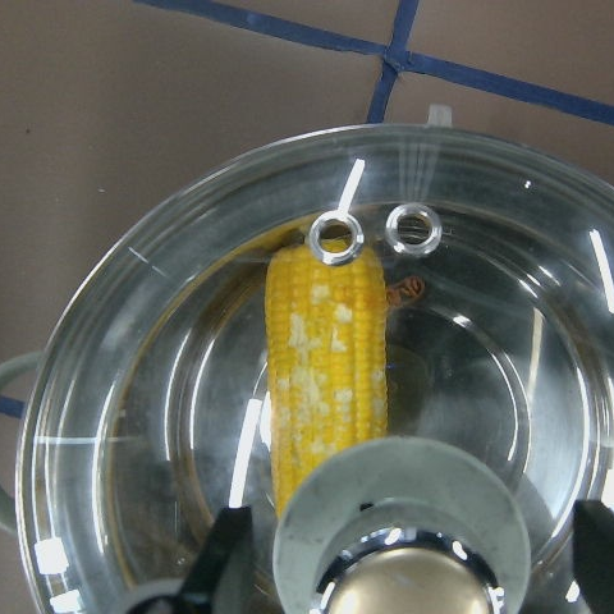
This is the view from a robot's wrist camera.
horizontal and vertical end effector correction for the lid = right by 7 centimetres and up by 3 centimetres
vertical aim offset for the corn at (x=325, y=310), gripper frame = up by 5 centimetres
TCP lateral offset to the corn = left by 3 centimetres
